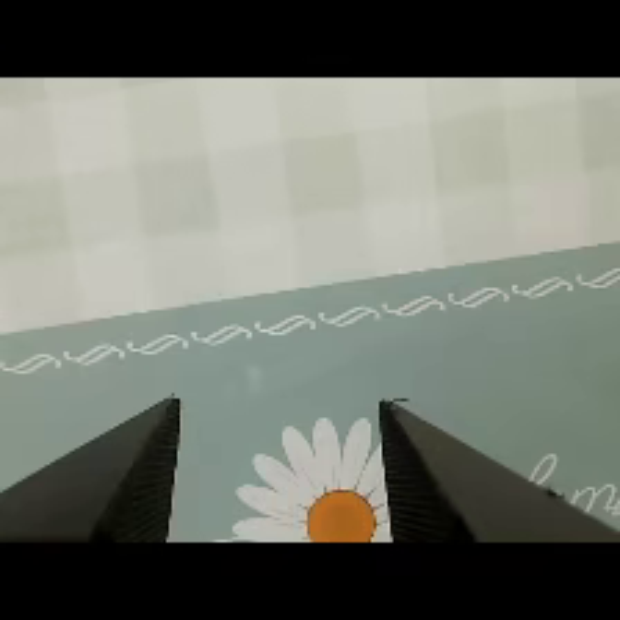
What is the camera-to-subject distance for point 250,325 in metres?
0.357

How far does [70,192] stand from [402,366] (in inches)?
7.86

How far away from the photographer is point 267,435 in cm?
36.2

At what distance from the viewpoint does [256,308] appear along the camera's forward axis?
1.170ft

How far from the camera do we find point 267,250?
0.354 meters

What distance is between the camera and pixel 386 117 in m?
0.349

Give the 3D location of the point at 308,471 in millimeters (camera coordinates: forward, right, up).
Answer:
(364, 11, -83)

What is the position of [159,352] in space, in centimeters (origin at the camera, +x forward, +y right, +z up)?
(35.8, -6.9, -1.7)

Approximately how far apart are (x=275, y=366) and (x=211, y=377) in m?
0.035

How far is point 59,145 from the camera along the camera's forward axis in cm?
34.8

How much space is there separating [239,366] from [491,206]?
0.524ft

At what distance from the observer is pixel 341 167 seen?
0.351 metres

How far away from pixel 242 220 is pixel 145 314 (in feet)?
0.237

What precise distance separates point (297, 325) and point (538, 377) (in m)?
0.134

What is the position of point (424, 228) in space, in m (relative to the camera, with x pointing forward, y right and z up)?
(0.354, 0.073, 0.050)

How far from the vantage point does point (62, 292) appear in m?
0.354

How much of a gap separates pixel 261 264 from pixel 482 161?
0.424ft

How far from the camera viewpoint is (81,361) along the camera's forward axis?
35.8 cm
